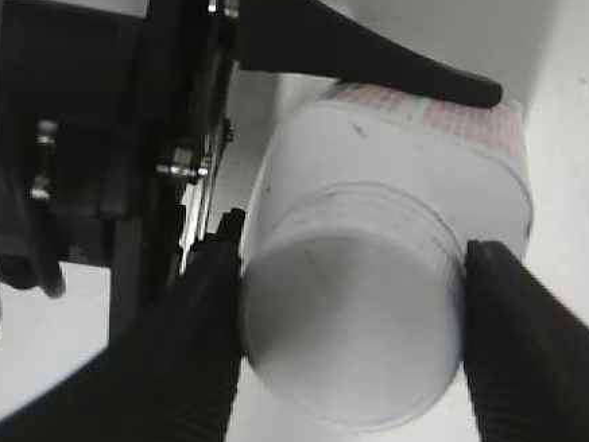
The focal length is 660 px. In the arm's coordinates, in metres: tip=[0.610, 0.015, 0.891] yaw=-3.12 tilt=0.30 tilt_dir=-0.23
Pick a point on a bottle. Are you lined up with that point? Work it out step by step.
Bottle: at (380, 178)
Spot straight below the gripper: (355, 291)
Offset right in the picture ~ -0.001 m
Offset up in the picture ~ 0.014 m
Picture right, in the arm's axes = (cos(yaw), sin(yaw)) = (cos(-3.12), sin(-3.12)) = (-1.000, -0.022)
Picture up, in the arm's axes = (-sin(yaw), cos(yaw)) = (0.022, -1.000)
Move = offset right * picture right + offset up * picture up = -0.001 * (-1.000, -0.022) + 0.014 * (0.022, -1.000) = (0.001, -0.014) m
New position = tip + move = (0.610, 0.015) + (0.001, -0.014) = (0.611, 0.001) m
Distance to move = sqrt(0.001**2 + (-0.014)**2) = 0.014 m
Lined up (within 0.02 m)? 0.014 < 0.02, so yes
